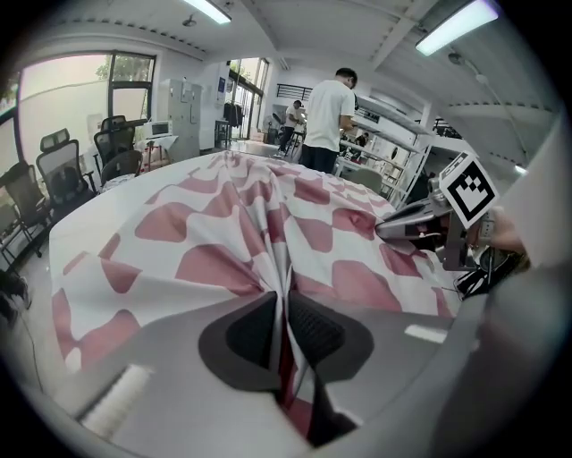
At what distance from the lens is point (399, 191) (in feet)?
7.80

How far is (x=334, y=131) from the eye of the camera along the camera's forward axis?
970 millimetres

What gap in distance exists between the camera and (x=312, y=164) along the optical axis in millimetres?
1220

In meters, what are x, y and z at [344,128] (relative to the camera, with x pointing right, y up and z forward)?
(0.543, 0.834, 0.938)

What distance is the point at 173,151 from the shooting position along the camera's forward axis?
2146 millimetres

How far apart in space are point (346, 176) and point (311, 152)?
0.46 meters

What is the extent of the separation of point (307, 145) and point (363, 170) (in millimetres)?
593

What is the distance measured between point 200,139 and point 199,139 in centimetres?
4.1

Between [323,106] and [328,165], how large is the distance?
526mm

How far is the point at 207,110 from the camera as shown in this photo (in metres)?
2.46

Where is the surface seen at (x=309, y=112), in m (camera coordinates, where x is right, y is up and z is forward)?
(0.262, 1.035, 0.995)

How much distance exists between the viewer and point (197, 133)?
100.15 inches

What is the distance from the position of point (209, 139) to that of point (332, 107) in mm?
3403

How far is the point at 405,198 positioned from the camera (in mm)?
2193

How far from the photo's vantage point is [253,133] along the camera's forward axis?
19.185ft

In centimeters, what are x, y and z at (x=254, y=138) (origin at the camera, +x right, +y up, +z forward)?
(-132.7, 440.3, 598.4)

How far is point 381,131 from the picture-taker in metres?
1.72
